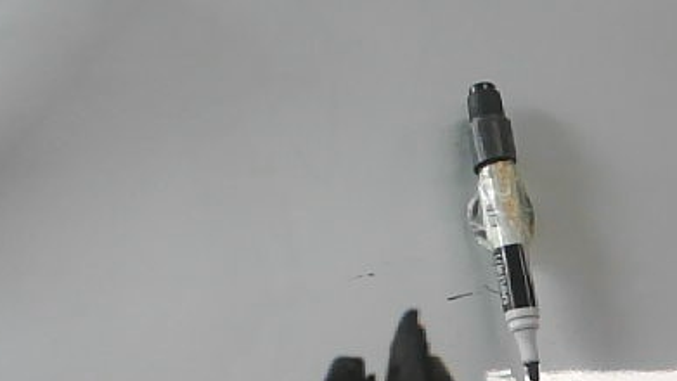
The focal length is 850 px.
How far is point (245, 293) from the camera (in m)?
0.387
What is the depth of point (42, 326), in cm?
38.3
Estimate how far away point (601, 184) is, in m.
0.397
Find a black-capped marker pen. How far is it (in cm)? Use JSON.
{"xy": [502, 210], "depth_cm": 36.8}
